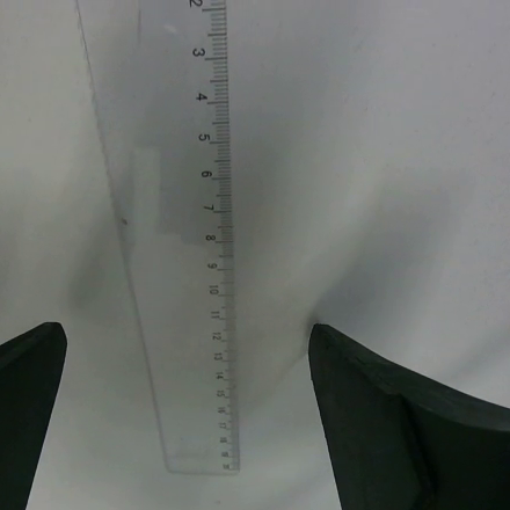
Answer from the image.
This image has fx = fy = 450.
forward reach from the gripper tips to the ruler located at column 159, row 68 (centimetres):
2.4
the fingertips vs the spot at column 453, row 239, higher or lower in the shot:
lower
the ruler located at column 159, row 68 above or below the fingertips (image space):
above
